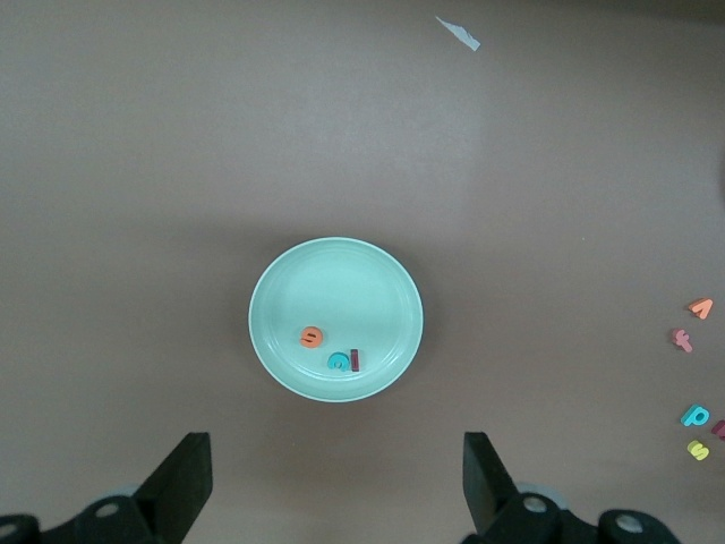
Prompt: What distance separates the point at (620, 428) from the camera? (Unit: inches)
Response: 22.6 in.

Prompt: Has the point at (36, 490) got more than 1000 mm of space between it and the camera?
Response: No

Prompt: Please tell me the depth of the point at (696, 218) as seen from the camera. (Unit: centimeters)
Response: Maybe 51.4 cm.

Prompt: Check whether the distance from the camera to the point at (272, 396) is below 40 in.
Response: Yes

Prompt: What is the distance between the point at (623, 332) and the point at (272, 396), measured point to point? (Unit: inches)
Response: Best guess: 17.5 in.

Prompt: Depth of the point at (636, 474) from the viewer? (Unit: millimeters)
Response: It's roughly 590 mm from the lens.

